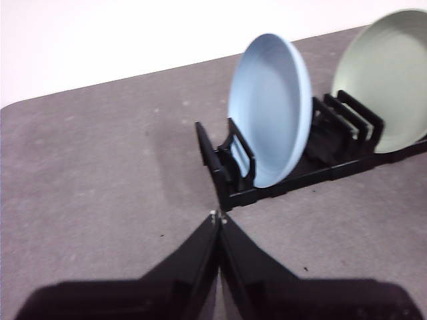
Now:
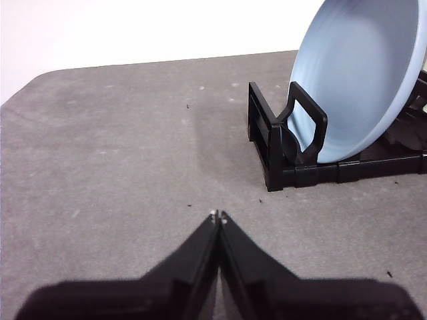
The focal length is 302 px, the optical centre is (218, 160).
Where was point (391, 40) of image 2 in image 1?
[294, 94]
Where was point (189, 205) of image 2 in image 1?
[162, 235]
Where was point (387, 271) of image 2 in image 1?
[304, 267]
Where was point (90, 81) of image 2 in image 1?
[50, 113]
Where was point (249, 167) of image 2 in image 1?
[205, 192]
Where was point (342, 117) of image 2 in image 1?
[269, 147]
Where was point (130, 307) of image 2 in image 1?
on the gripper
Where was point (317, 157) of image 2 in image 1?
[253, 184]
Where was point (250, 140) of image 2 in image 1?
[204, 164]
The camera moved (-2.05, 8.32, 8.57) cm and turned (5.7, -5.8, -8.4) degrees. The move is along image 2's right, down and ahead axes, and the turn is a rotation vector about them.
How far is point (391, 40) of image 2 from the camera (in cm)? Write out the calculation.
In image 1: (294, 94)
Lens distortion: small
Without the rotation = (294, 94) rotated by (-5.7, 5.8, 8.4) degrees = (333, 137)
Disparity in y = 137 - 40 = 97 px
Pixels from centre = 137 - 160 = -23 px
Depth = (focal length * move down - pixels from centre * move ahead) / disparity = (302 * 8.32 - (-23) * 8.57) / 97 = (2512.64 - (-197.11)) / 97 = 2709.75 / 97 = 27.9 cm
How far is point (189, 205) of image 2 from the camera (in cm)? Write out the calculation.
In image 1: (162, 235)
Lens distortion: small
Without the rotation = (162, 235) rotated by (-5.7, 5.8, 8.4) degrees = (179, 259)
Disparity in y = 259 - 205 = 54 px
Pixels from centre = 259 - 160 = 99 px
Depth = (focal length * move down - pixels from centre * move ahead) / disparity = (302 * 8.32 - 99 * 8.57) / 54 = (2512.64 - 848.43) / 54 = 1664.21 / 54 = 30.8 cm
